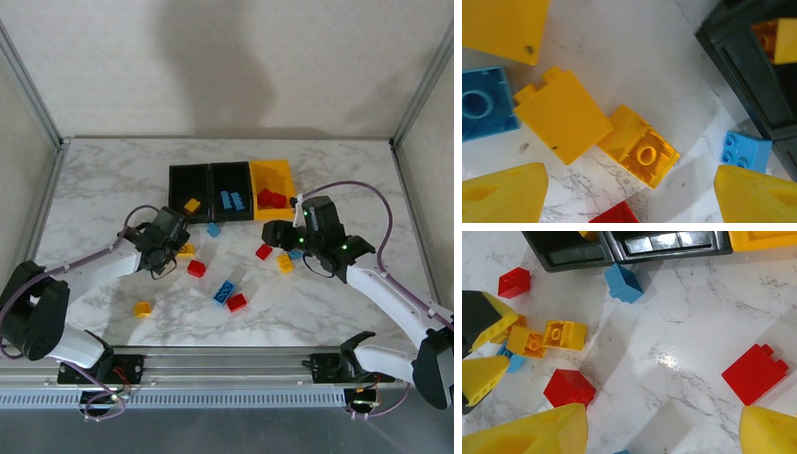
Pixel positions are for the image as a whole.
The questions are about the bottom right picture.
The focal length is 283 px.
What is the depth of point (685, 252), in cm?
25.2
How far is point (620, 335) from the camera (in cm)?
30.9
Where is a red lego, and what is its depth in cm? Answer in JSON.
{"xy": [755, 374], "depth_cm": 21.2}
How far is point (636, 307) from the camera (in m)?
0.306
